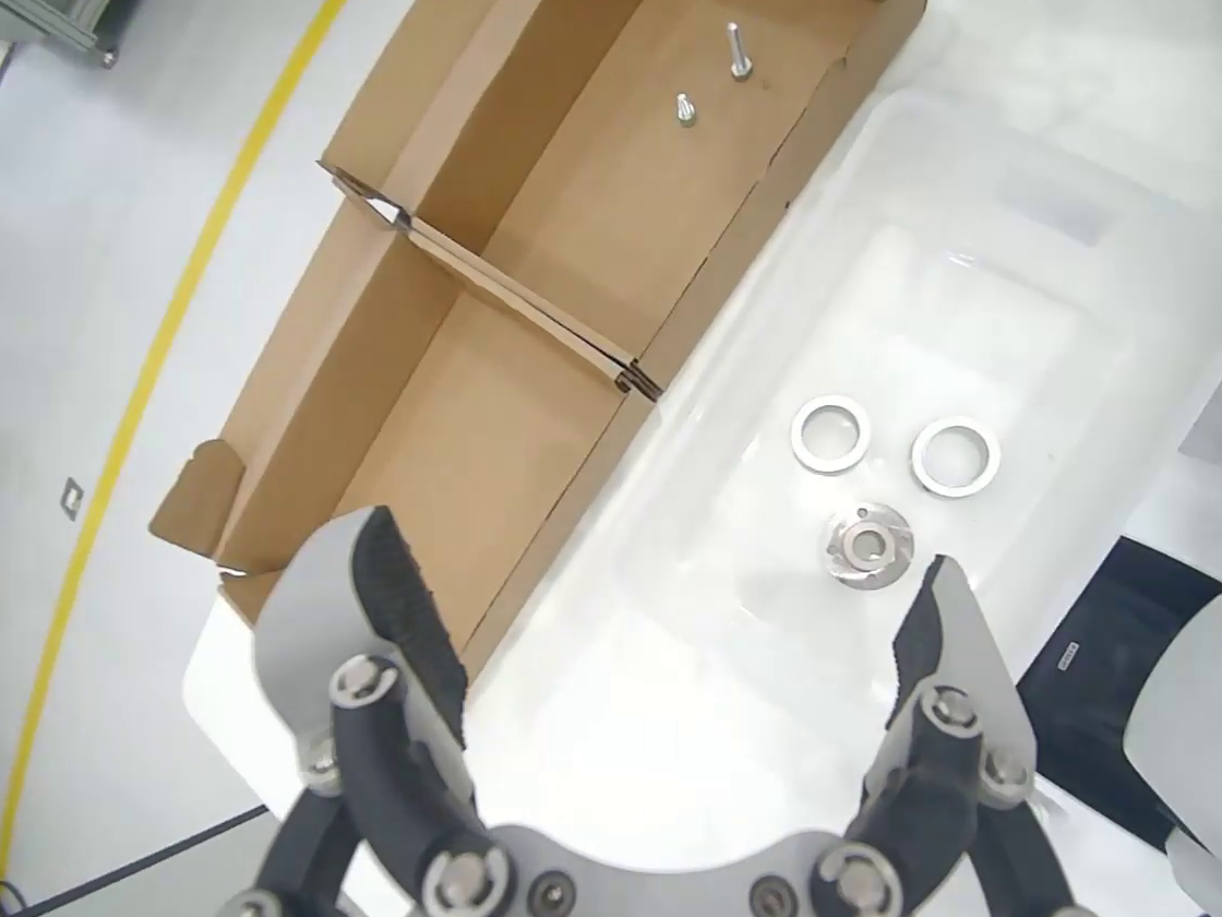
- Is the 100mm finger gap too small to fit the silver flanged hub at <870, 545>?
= nope
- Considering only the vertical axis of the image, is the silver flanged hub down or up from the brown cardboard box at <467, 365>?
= down
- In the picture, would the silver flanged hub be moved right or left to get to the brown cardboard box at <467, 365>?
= left
